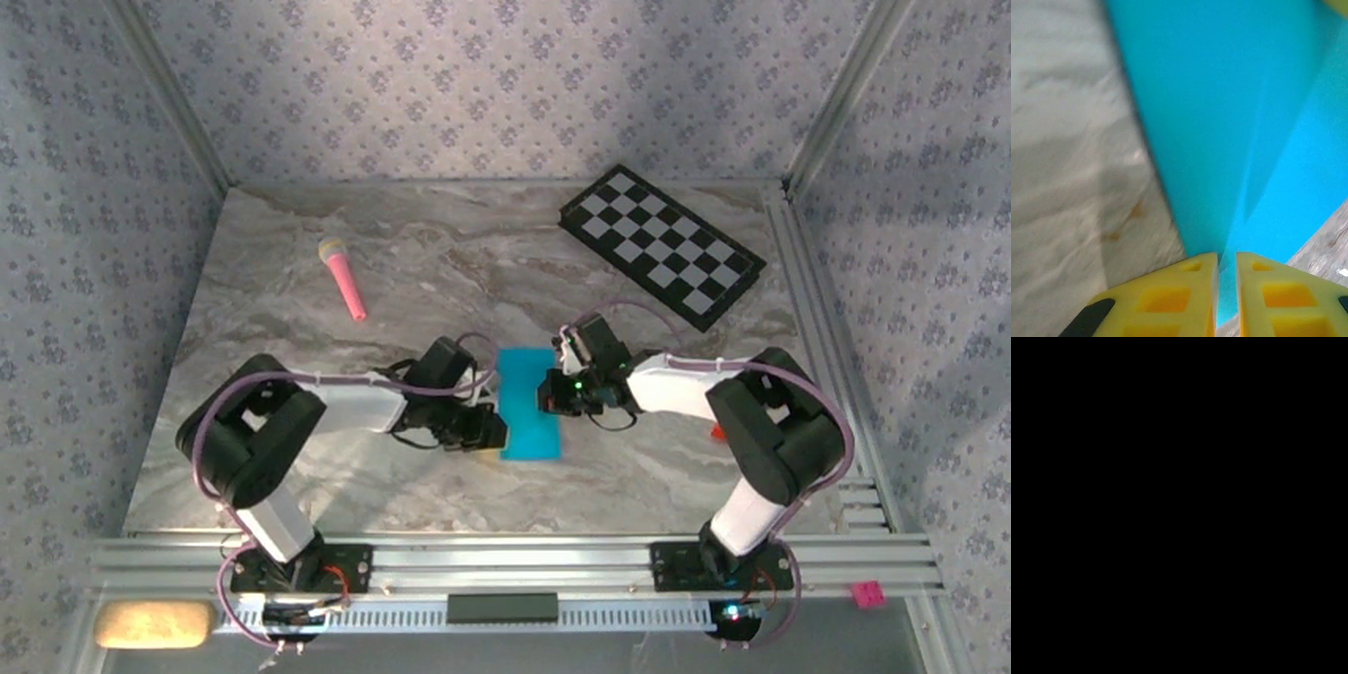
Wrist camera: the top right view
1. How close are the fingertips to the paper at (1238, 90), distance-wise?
55 millimeters
